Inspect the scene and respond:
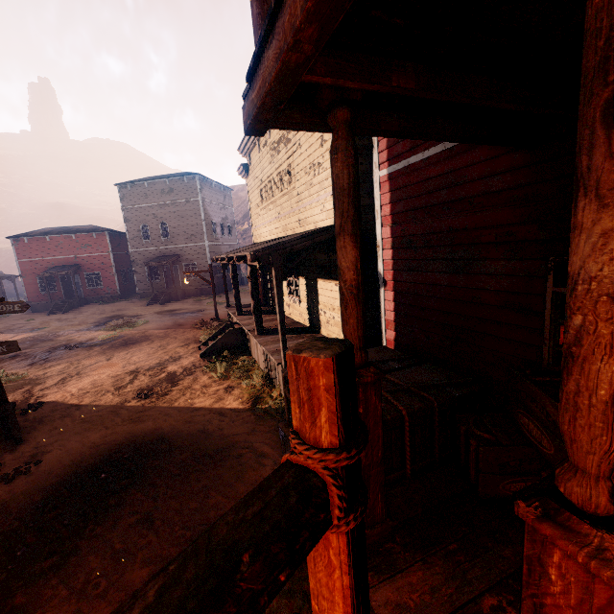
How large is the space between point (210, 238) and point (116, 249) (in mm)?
10245

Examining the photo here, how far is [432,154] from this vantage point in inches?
191

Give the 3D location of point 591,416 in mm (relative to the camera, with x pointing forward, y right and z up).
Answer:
(996, 922, -356)

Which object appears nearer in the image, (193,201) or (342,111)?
(342,111)

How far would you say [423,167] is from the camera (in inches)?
199

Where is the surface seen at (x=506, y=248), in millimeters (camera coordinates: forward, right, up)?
(3967, 2572, 750)

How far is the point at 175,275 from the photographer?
37.0 m

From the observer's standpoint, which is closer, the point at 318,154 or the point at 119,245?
the point at 318,154

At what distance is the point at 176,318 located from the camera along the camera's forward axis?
20359 millimetres

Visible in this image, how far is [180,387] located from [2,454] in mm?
3844

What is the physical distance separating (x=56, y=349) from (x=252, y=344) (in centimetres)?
1095

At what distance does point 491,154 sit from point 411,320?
2.97m

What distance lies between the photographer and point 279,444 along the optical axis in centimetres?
600

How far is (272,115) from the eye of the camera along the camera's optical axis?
212 cm

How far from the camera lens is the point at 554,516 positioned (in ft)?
3.67

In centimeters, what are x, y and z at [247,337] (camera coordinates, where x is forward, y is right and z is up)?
(1171, -229, -115)

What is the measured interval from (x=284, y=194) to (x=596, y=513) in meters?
11.3

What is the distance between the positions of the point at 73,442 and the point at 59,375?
589 centimetres

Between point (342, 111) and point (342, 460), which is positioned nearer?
point (342, 460)

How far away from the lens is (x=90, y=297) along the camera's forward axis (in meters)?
30.0

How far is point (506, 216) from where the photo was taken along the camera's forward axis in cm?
389

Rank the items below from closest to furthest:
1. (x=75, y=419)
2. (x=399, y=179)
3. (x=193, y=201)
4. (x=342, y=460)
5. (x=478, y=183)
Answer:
(x=342, y=460) < (x=478, y=183) < (x=399, y=179) < (x=75, y=419) < (x=193, y=201)

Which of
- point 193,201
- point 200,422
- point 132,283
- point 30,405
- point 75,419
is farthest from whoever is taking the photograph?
point 132,283
